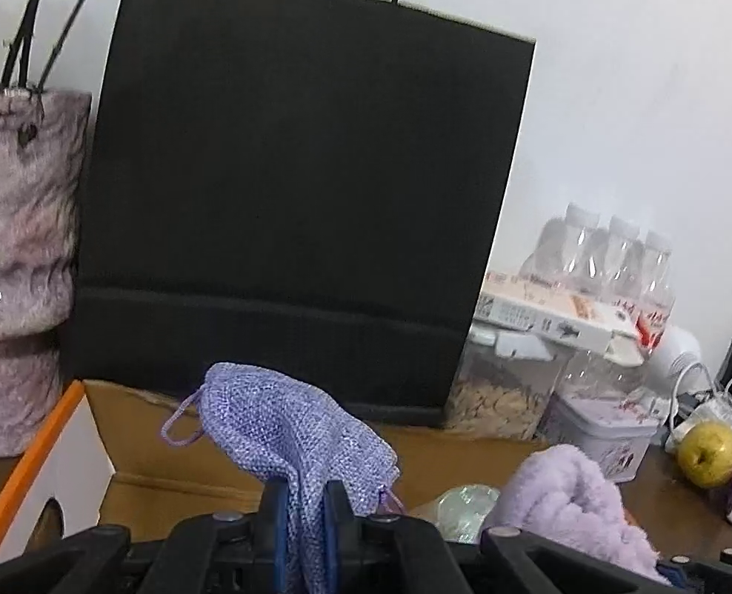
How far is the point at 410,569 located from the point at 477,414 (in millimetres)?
356

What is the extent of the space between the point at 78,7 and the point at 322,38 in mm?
187

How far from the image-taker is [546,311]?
0.395 metres

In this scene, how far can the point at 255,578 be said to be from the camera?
87mm

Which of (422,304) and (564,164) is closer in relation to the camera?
(422,304)

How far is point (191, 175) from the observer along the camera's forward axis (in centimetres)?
29.8

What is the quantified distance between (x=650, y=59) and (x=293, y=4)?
0.412 m

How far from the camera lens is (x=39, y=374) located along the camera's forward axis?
0.314 metres

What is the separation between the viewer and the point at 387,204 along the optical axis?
0.334m

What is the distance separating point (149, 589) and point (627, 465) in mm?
503

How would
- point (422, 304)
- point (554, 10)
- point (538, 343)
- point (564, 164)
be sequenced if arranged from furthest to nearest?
point (564, 164)
point (554, 10)
point (538, 343)
point (422, 304)

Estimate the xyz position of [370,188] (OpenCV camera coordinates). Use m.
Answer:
(0.003, -0.065, 0.329)

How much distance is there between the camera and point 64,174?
28.0 cm

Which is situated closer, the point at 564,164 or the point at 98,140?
the point at 98,140

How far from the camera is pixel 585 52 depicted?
0.470 m

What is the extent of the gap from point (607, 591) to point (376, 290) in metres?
0.284

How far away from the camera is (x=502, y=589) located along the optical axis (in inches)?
3.04

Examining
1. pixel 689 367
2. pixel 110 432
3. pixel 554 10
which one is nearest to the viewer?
pixel 110 432

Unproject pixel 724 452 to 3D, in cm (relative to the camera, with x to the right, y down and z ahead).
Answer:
(37.0, 14.3, 45.9)

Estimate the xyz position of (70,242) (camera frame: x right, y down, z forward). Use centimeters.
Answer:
(-17.5, -3.6, 29.7)

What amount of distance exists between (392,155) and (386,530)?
263 mm

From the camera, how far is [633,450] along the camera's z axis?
0.464 m

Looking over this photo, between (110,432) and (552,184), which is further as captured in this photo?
(552,184)
